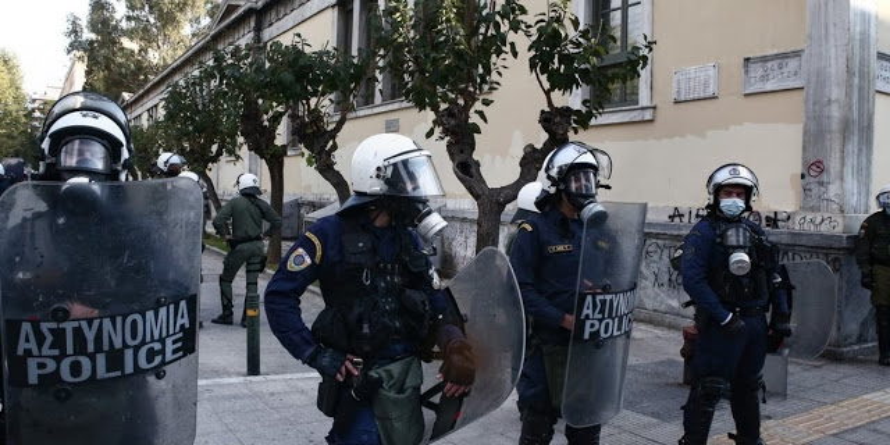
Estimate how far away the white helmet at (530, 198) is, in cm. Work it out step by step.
Edge pixels: (536, 180), (536, 212)
Actual size: about 25.7 cm
Size in pixels = 212 - 180 = 32 px
Focal length: about 730 px
Depth = focal length * actual size / size in pixels = 730 * 25.7 / 32 = 586.3 cm
